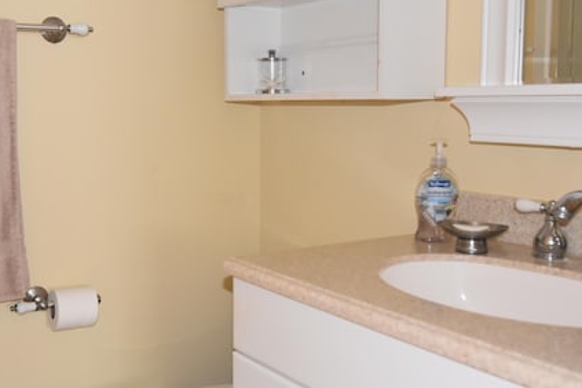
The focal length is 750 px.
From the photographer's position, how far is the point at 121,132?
1.99 m

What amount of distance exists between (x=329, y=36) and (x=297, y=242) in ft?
1.96

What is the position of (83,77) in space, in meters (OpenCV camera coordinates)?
(-0.54, -0.30, 1.91)

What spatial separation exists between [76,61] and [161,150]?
1.11 feet

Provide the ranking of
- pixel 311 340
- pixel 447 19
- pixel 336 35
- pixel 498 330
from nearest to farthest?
pixel 498 330 → pixel 311 340 → pixel 447 19 → pixel 336 35

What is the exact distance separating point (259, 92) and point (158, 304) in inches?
26.1

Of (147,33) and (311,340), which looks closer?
(311,340)

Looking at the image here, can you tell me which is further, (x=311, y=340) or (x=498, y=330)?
(x=311, y=340)

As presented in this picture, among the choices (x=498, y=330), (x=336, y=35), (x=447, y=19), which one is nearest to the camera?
(x=498, y=330)

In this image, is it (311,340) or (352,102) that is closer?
(311,340)

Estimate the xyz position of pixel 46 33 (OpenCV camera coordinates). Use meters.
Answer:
(-0.61, -0.40, 1.84)

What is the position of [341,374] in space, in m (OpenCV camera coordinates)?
(0.08, 0.28, 1.17)

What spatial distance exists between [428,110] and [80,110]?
88 cm

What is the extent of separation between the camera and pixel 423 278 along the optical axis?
144 centimetres

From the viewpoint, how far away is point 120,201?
6.58 ft

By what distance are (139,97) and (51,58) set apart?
10.1 inches

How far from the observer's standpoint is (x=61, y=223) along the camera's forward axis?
1919 millimetres

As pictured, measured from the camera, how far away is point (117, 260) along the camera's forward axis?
202 centimetres

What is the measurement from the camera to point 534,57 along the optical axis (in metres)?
1.42

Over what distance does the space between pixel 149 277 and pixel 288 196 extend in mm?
460

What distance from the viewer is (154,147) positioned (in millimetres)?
2052

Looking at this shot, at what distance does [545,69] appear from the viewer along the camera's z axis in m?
1.40

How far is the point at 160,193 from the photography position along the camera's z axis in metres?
2.07
